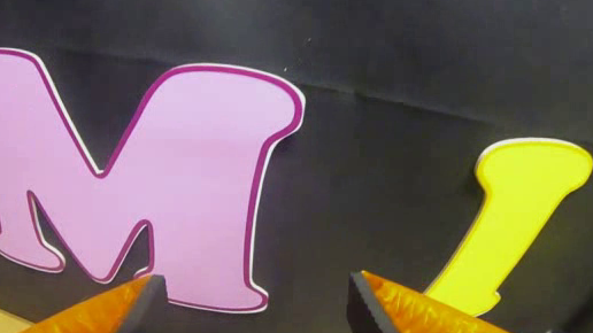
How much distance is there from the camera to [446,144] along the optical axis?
0.970 ft

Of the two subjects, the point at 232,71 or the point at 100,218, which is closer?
the point at 232,71

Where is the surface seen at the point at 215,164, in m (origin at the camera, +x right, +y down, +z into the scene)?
(-0.066, -0.001, 0.296)

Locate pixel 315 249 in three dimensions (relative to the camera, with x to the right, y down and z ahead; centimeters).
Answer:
(1.9, 8.9, 34.0)

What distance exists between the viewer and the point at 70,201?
1.027ft

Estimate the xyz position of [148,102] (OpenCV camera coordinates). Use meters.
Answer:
(-0.117, -0.056, 0.272)

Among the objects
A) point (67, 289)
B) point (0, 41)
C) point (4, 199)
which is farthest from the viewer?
point (67, 289)

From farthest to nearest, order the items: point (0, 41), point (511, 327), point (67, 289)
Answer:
1. point (511, 327)
2. point (67, 289)
3. point (0, 41)

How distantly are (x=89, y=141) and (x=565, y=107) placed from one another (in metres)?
0.45

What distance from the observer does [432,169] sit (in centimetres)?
30.5

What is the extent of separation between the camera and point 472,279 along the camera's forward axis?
1.203 feet

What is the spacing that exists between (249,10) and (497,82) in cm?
21.6

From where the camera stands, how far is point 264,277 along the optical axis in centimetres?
35.6

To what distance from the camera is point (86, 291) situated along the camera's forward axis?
1.249 feet

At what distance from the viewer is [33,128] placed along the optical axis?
27.7cm

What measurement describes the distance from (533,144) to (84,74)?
0.41m

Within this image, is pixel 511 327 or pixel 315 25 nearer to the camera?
pixel 315 25

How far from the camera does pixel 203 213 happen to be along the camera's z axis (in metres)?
0.32

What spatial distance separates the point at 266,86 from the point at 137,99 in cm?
10.6

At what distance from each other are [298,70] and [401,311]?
0.685 ft

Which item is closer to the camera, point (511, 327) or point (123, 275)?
point (123, 275)

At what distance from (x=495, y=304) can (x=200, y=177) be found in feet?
1.32

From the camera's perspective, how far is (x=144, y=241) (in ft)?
1.10
